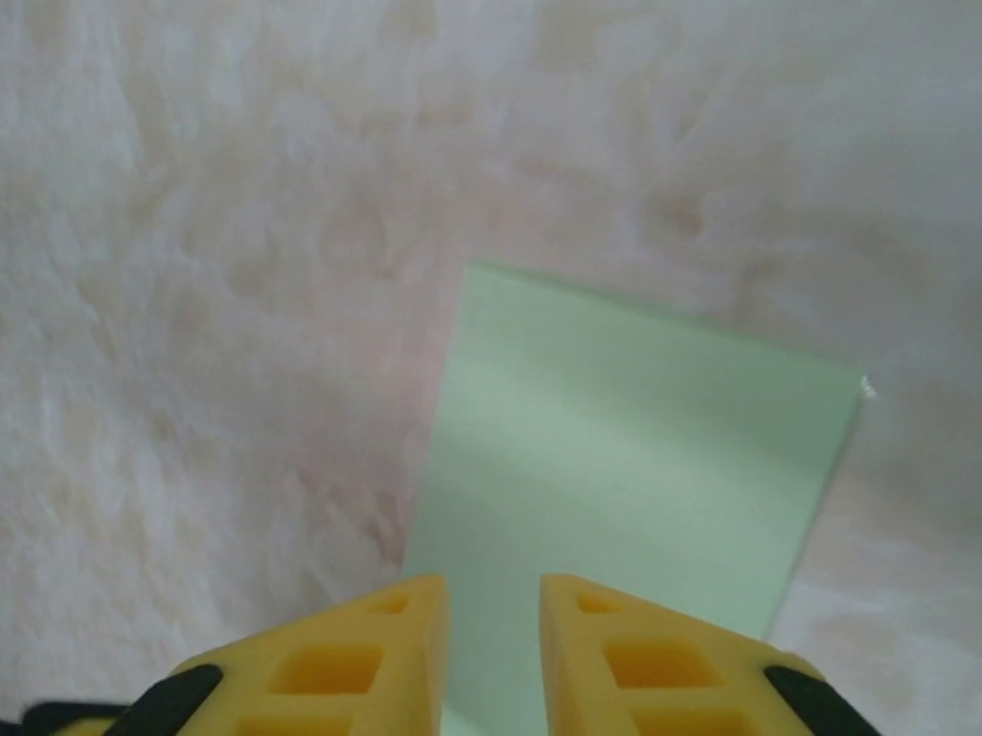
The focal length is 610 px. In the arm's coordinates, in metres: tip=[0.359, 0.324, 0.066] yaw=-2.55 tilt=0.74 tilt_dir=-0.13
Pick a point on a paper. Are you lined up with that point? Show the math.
Paper: pixel (645, 460)
Spot straight below the gripper: (625, 530)
Error right in the picture ≈ 0.005 m
Error up in the picture ≈ 0.016 m
Picture right, in the arm's axes = (cos(yaw), sin(yaw)) = (cos(-2.55), sin(-2.55)) = (-0.830, -0.558)
Picture up, in the arm's axes = (-sin(yaw), cos(yaw)) = (0.558, -0.830)
Move = error right * picture right + error up * picture up = 0.005 * (-0.830, -0.558) + 0.016 * (0.558, -0.830) = (0.005, -0.016) m
Goal = tip + move = (0.359, 0.324) + (0.005, -0.016) = (0.364, 0.308) m
Length of the move = sqrt(0.005^2 + (-0.016)^2) = 0.017 m
Lined up (within 0.02 m)? 0.017 < 0.02, so yes
